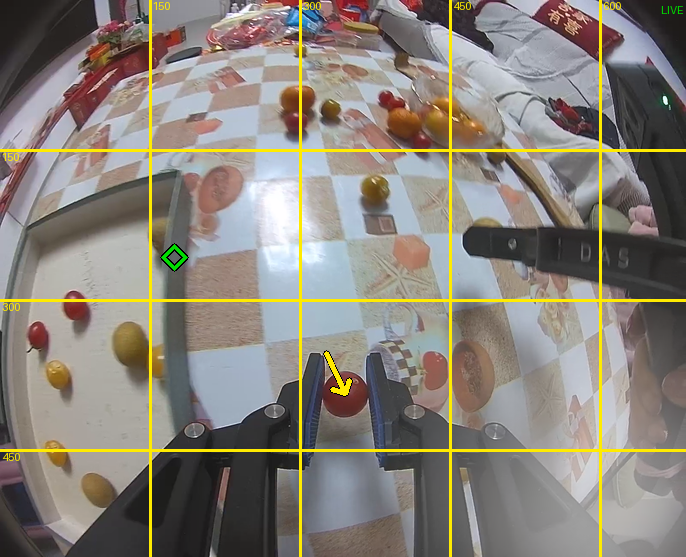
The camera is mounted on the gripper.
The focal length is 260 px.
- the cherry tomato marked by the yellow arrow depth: 0.10 metres
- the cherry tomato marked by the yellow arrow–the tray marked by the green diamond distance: 0.13 metres
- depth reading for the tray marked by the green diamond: 0.14 metres
